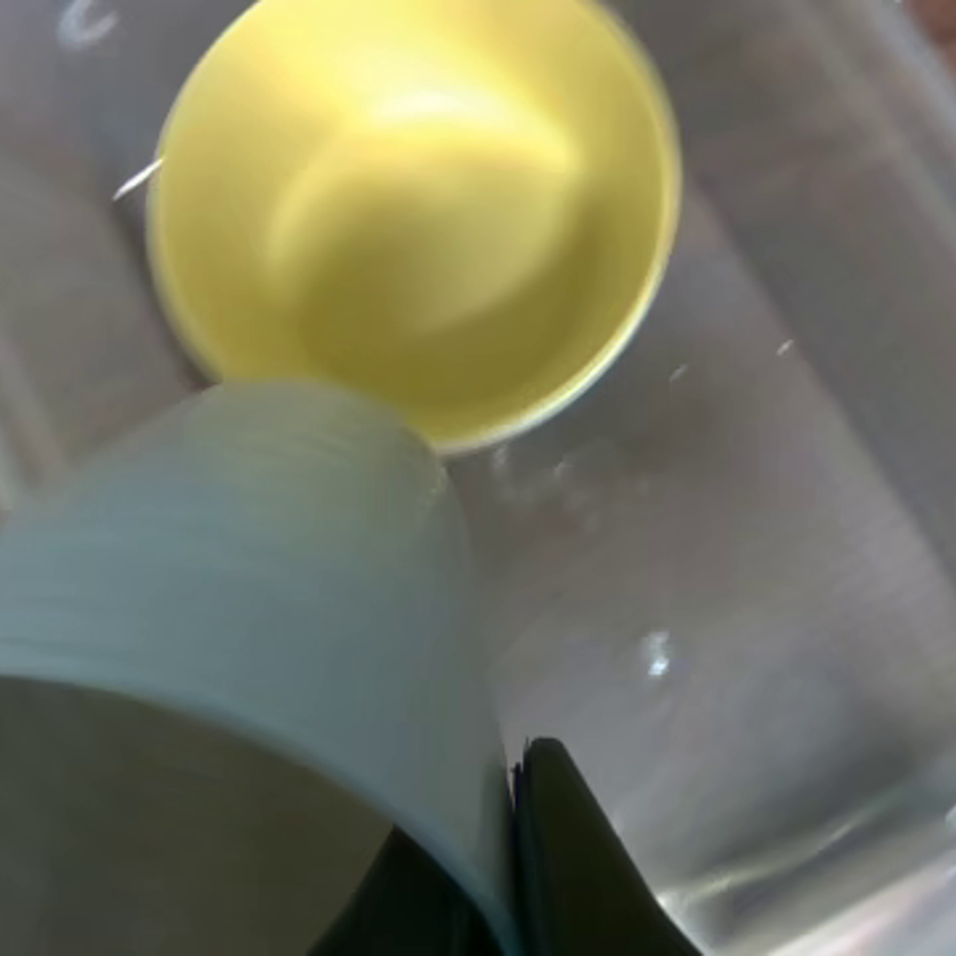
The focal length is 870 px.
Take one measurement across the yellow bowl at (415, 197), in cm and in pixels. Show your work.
True span ~ 11.9 cm
Edges: (150, 225), (673, 225)
Apparent span = 673 - 150 = 523 px
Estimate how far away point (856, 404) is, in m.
0.240
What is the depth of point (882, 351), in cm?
24.1
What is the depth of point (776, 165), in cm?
25.0
